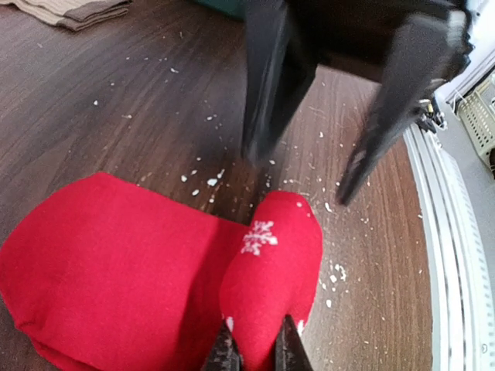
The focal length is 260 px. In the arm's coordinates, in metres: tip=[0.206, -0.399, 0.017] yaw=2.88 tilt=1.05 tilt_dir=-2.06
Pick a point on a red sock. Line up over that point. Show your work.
Red sock: pixel (121, 277)
Going straight down, the gripper lands at: (256, 325)
Gap right in the image ≈ -0.054 m
Gap up in the image ≈ 0.012 m
Image right, in the arm's axes = (cos(yaw), sin(yaw)) = (cos(2.88), sin(2.88)) = (-0.966, 0.259)
Image up, in the arm's axes = (-sin(yaw), cos(yaw)) = (-0.259, -0.966)
Move = gap right × image right + gap up × image up = -0.054 × (-0.966, 0.259) + 0.012 × (-0.259, -0.966) = (0.049, -0.026) m
Target = tip + move = (0.206, -0.399) + (0.049, -0.026) = (0.255, -0.425) m
Length of the move = √(0.049² + (-0.026)²) = 0.055 m
Lined up already (within 0.02 m)? 0.055 ≥ 0.02, so no
